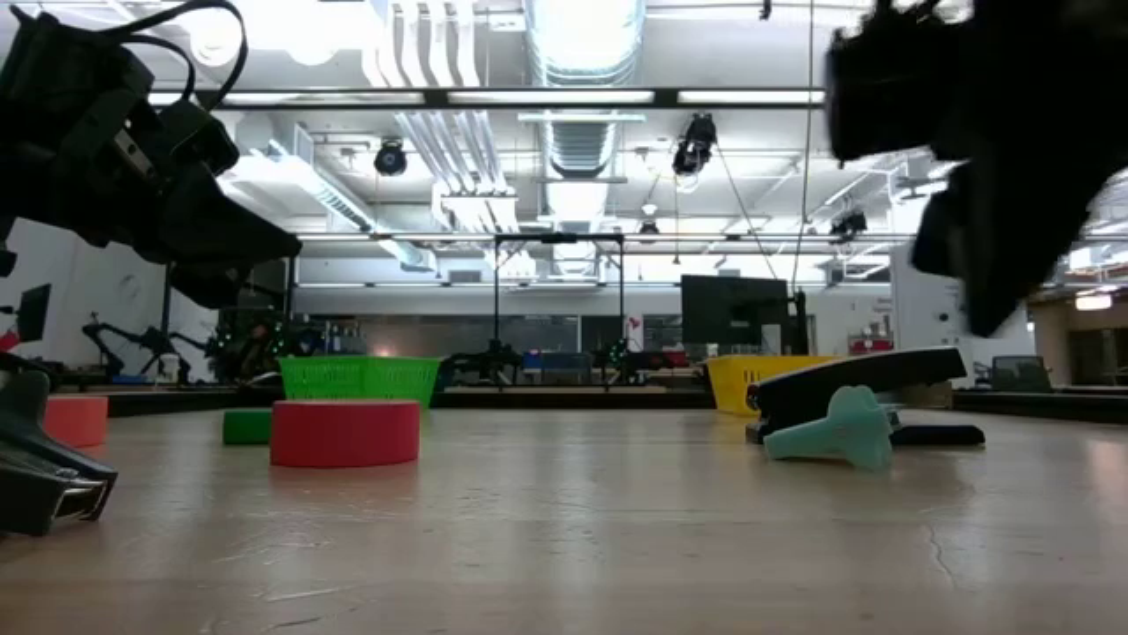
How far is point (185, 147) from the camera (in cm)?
40.7
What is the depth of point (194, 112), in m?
0.41
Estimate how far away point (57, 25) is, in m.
0.39
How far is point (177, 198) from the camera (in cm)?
36.8
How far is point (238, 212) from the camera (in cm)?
39.0
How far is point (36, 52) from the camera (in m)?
0.38
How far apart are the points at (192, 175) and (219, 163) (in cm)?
7.2
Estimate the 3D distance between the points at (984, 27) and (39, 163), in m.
0.53
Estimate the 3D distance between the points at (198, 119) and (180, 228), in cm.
8.9
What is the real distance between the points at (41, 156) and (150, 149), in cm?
6.5
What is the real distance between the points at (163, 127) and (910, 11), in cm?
40.1
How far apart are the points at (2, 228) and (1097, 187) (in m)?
0.61
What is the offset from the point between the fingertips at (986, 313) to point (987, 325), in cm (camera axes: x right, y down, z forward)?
0.7, 0.4, 0.9
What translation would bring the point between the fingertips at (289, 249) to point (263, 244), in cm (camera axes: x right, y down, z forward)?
-1.3, -0.2, -1.0
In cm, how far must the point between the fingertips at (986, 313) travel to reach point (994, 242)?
2.6
